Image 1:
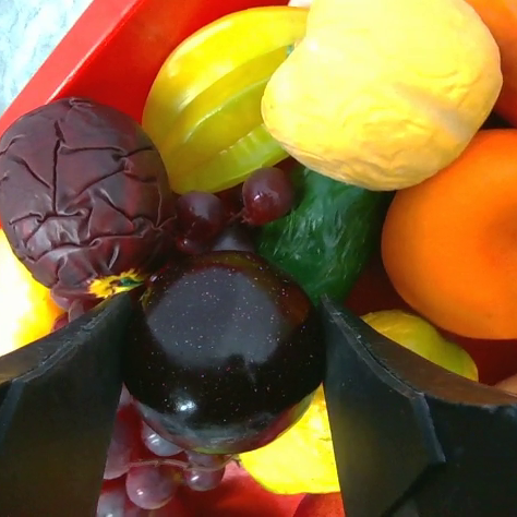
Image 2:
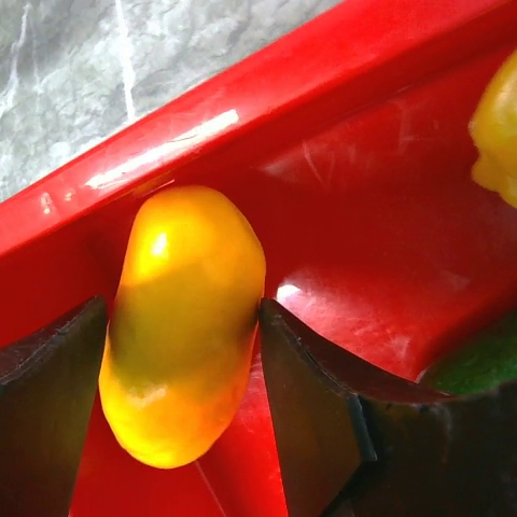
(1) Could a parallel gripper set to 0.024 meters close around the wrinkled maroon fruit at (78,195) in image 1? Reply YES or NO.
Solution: NO
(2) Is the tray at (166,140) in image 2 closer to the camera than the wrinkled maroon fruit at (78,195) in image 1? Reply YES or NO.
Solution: YES
